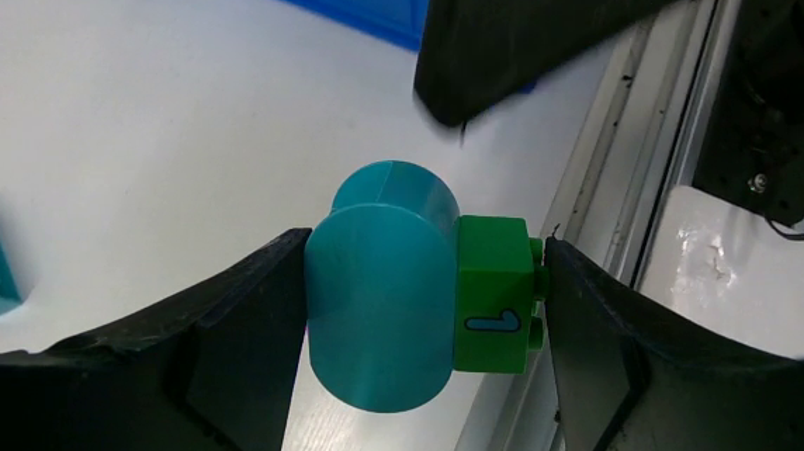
> Ignore everything else; how wide is the green brick at <498, 328>? Roughly is fine.
19 mm
> What size is the green brick at <498, 328> along its longest edge? Roughly is fine.
41 mm
